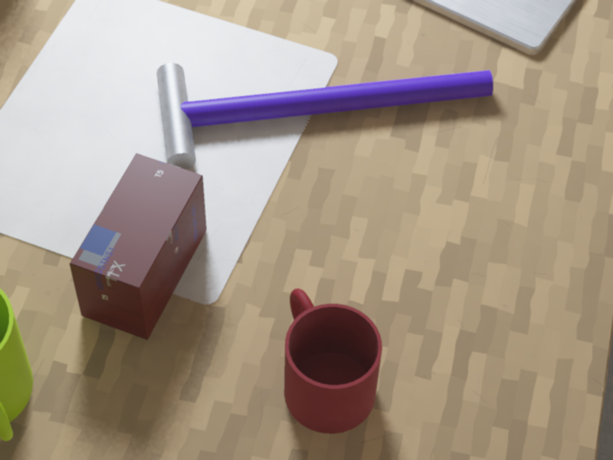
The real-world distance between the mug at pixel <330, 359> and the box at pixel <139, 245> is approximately 19 cm.
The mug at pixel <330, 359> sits 110 cm from the camera.
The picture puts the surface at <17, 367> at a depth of 103 cm.
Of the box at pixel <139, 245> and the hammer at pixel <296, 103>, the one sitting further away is the hammer.
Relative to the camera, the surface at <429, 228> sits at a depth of 119 cm.
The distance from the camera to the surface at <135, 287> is 105 cm.
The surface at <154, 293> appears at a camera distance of 109 cm.
